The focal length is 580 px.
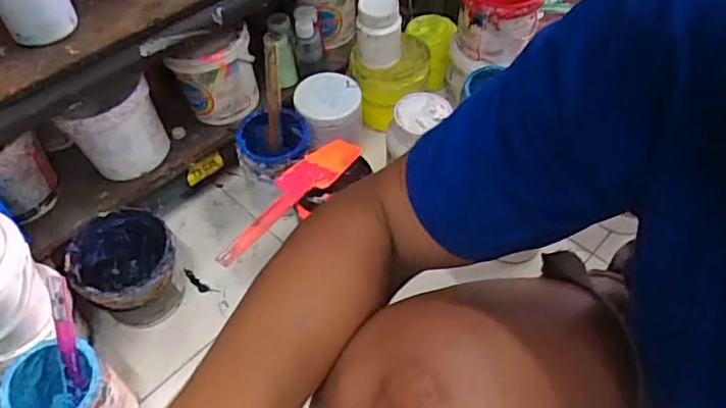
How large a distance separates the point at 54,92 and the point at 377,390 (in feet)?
1.75

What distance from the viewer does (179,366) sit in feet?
2.53

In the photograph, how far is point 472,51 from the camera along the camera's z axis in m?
0.91

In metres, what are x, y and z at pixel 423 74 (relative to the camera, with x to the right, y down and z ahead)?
(0.096, -0.204, 0.923)

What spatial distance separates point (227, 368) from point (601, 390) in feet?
0.69

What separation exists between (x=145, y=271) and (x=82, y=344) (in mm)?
226

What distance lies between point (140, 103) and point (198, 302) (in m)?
0.28

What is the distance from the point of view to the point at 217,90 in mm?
855

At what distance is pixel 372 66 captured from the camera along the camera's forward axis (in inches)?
35.65

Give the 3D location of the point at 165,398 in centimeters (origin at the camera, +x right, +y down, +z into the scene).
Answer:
(-25.2, 24.8, 74.4)

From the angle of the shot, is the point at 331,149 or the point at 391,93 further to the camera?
the point at 391,93

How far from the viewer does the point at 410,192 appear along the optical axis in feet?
1.17

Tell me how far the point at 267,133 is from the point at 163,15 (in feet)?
0.79

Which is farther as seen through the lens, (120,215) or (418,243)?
(120,215)

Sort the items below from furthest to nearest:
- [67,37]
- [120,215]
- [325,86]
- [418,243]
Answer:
[325,86]
[120,215]
[67,37]
[418,243]

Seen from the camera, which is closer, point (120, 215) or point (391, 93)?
point (120, 215)

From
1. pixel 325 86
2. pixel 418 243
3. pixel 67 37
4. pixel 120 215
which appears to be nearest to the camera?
pixel 418 243

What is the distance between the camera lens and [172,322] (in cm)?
80.8

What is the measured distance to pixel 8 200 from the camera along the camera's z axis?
75.8 cm

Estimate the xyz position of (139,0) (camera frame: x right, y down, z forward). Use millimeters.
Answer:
(-265, -241, 689)

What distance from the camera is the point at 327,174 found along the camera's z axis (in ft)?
2.48

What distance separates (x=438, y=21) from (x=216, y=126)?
0.43 meters

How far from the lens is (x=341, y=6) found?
3.088 ft
